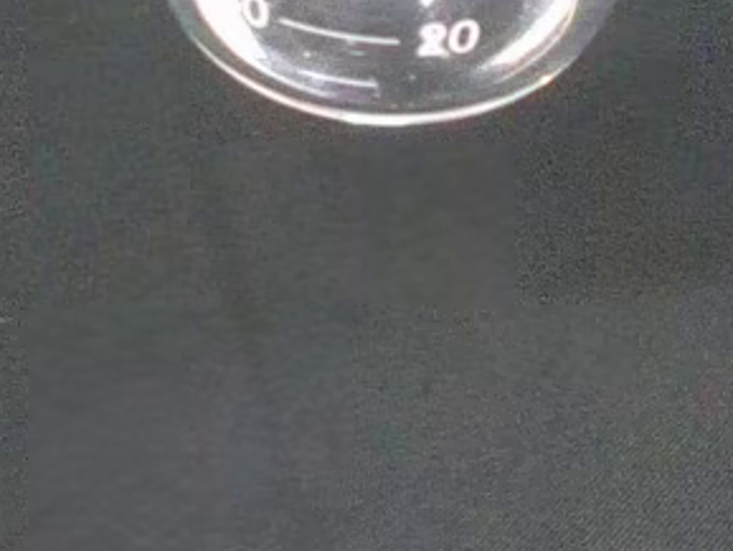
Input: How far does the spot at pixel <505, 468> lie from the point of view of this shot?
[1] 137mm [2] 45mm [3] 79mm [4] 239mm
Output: [4]
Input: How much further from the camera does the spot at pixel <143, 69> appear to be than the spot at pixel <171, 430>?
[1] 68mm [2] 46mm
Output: [1]
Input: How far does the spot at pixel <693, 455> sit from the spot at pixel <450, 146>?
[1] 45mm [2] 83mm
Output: [2]
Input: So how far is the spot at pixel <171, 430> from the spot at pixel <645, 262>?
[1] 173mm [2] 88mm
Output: [2]
